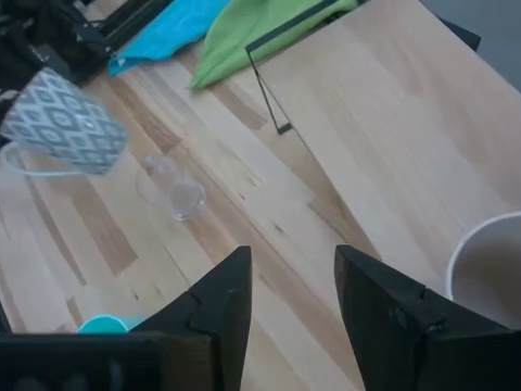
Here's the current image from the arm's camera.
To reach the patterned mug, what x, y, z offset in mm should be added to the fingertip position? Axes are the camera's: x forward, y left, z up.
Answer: (233, 207, 91)
